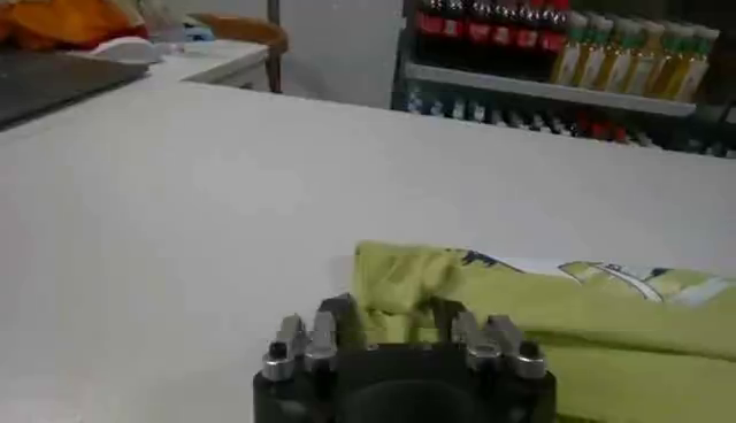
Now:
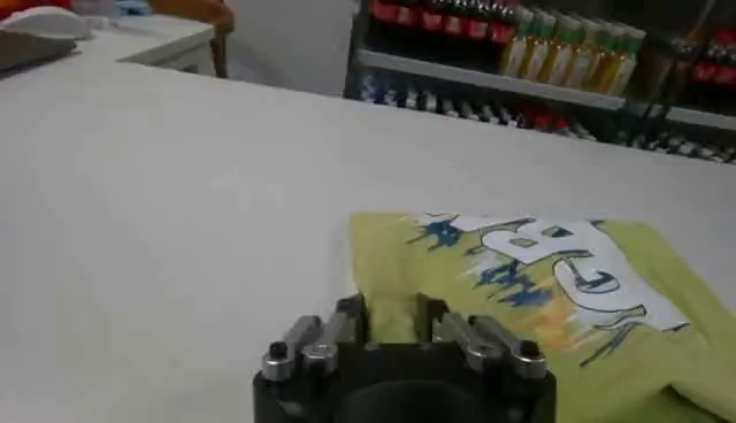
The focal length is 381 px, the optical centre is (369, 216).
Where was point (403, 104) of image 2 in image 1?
[450, 114]
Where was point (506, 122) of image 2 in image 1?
[559, 131]
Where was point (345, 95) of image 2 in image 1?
[391, 108]
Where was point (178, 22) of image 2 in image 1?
[237, 45]
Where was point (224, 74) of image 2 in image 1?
[278, 90]
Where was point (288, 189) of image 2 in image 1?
[328, 196]
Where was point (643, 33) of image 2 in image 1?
[716, 33]
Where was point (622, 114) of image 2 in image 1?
[693, 120]
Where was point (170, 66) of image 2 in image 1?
[228, 83]
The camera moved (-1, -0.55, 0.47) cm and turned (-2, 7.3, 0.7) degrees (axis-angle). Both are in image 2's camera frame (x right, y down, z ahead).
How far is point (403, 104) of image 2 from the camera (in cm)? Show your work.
Same point in image 1: (450, 114)
Lens distortion: small
With the camera's turn undone = (450, 114) rotated by (2, -7.3, -0.7) degrees = (400, 101)
Shift in x = 400 - 403 = -3 px, too small to triangulate
Depth by eye ≈ 131.6 cm
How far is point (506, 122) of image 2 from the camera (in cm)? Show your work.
Same point in image 1: (559, 131)
Lens distortion: small
With the camera's turn undone = (559, 131) rotated by (2, -7.3, -0.7) degrees = (502, 120)
Shift in x = 502 - 506 = -4 px, too small to triangulate
Depth by eye ≈ 133.8 cm
